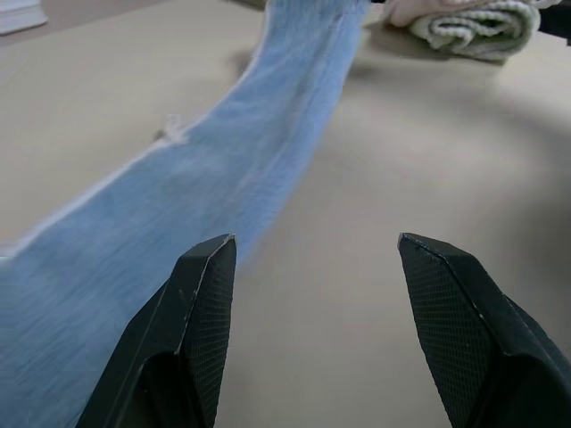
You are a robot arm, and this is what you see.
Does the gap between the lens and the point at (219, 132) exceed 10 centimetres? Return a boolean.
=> True
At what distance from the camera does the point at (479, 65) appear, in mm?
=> Roughly 401 millimetres.
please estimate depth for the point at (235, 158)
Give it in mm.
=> Roughly 231 millimetres.
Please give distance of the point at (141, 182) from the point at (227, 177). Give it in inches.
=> Roughly 2.0 inches.
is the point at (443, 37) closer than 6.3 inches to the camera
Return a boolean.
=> False
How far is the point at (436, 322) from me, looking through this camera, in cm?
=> Roughly 7.9 centimetres.
